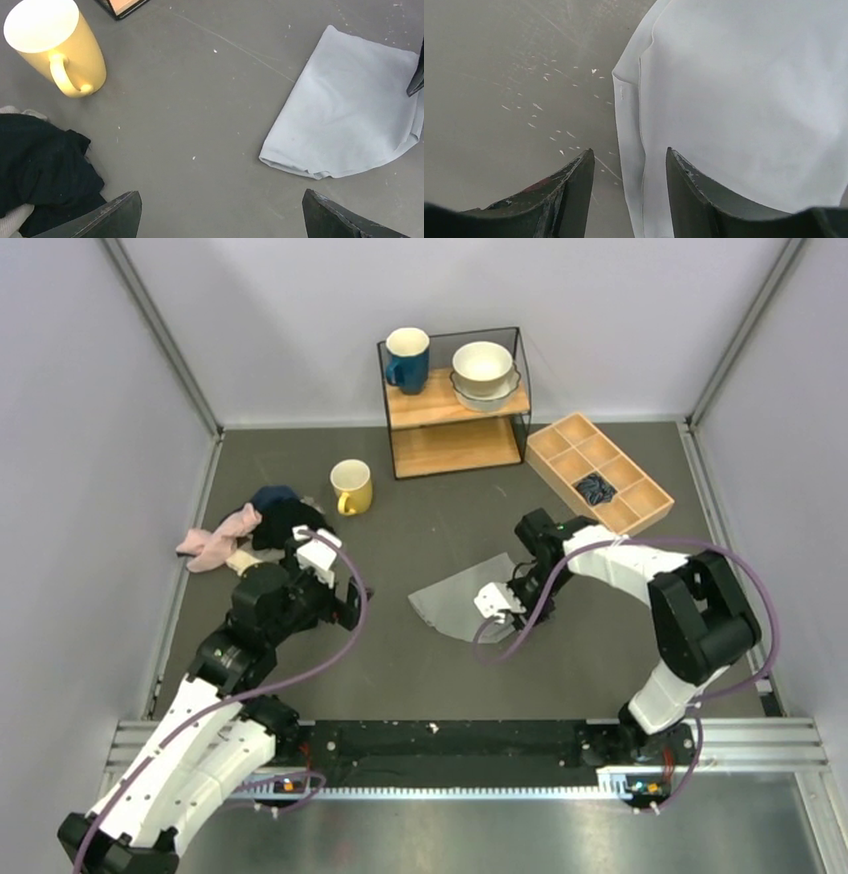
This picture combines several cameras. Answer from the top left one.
whats the distance to the underwear located at <349, 105> from the gripper fingers
Measure in inches. Answer in JSON.

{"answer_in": 11.3}

whats the distance to the yellow mug located at <54, 45> from the gripper fingers
Measure in inches. Answer in JSON.

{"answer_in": 10.2}

